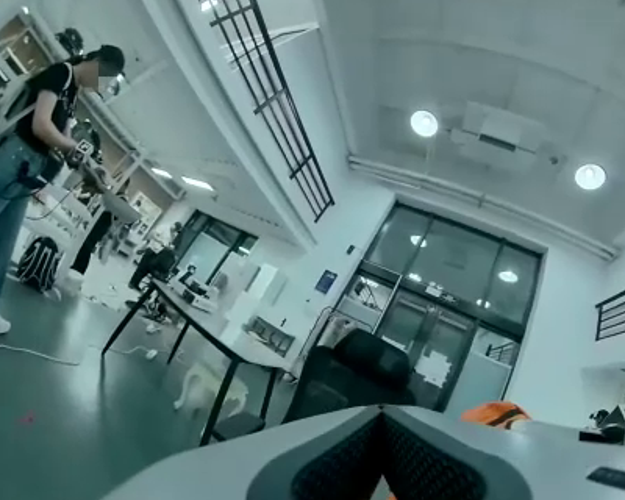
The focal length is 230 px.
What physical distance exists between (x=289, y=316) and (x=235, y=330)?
2431 mm

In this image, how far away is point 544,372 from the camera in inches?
80.57

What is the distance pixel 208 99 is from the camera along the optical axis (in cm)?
226.8

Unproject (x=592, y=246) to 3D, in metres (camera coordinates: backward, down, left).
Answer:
(-2.366, -0.299, -4.872)

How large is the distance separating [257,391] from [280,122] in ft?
11.187

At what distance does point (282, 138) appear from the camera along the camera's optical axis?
340.4cm

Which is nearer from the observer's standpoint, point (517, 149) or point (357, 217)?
point (517, 149)

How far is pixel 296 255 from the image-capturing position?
4.587 m

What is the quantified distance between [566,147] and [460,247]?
8.796 ft

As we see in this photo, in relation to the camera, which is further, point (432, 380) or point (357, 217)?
point (357, 217)

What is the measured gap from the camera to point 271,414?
6.941ft

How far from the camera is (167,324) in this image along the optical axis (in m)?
3.090

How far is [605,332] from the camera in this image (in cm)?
168.0

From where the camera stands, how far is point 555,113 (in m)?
2.263

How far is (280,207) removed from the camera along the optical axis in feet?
11.905

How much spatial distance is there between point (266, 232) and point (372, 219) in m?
2.166

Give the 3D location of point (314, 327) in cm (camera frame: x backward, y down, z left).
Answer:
(-377.7, 124.8, -0.4)

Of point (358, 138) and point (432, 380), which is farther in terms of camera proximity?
point (358, 138)

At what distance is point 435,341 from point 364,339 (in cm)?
302.4

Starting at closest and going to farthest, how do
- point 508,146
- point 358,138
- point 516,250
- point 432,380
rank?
point 508,146
point 432,380
point 516,250
point 358,138

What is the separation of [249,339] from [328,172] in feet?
12.060

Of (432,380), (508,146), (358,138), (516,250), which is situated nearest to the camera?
(508,146)

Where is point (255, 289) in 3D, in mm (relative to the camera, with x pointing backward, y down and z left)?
(-4090, 654, 974)
